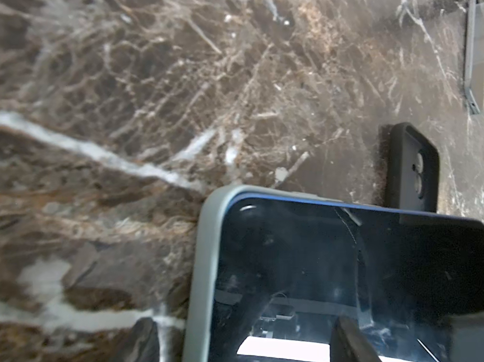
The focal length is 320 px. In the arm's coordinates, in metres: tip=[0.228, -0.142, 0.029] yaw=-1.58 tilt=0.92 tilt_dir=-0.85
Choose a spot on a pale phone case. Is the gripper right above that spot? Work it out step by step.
Pale phone case: pixel (202, 290)
Going straight down, the gripper lands at: (211, 326)
Error right in the image ≈ -0.001 m
Error up in the image ≈ 0.010 m
Image right, in the arm's axes = (cos(yaw), sin(yaw)) = (cos(-1.58), sin(-1.58)) = (-0.009, -1.000)
Image up, in the arm's axes = (-sin(yaw), cos(yaw)) = (1.000, -0.009)
Move = error right × image right + error up × image up = -0.001 × (-0.009, -1.000) + 0.010 × (1.000, -0.009) = (0.010, 0.001) m
New position = tip + move = (0.228, -0.142) + (0.010, 0.001) = (0.238, -0.141) m
Length of the move = √(0.010² + 0.001²) = 0.010 m
Lined up (within 0.02 m)? 0.010 < 0.02, so yes
